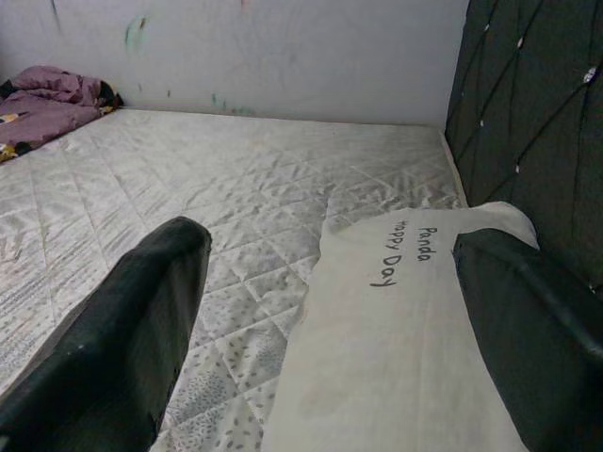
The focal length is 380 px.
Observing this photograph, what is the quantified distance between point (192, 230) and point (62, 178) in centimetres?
113.1

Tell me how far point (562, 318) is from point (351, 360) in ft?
1.09

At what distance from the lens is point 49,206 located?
90.5cm

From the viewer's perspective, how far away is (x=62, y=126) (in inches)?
51.25

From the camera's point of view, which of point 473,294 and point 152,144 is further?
point 152,144

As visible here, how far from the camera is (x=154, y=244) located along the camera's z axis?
0.08 m

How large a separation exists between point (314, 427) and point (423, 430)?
0.10m

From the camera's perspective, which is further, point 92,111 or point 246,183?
point 92,111

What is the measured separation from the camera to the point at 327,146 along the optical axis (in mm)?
1190

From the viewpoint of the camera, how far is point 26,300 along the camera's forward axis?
2.108 feet

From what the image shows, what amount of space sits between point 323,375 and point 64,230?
703 millimetres

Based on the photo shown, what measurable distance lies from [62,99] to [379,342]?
5.244 ft

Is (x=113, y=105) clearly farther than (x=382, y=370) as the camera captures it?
Yes

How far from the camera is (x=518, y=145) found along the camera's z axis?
2.088 feet

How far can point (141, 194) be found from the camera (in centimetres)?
94.5

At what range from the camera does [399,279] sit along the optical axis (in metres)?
0.44

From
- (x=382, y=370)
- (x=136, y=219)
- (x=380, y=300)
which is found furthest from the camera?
(x=136, y=219)

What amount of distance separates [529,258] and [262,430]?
468 millimetres

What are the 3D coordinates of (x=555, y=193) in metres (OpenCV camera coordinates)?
(0.333, -0.036, 0.499)

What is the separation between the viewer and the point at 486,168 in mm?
789

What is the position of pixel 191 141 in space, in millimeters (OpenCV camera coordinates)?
(-357, -256, 1237)

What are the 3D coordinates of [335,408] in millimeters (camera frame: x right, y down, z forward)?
(30, 167, 339)

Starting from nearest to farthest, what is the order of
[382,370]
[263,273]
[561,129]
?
[382,370]
[561,129]
[263,273]
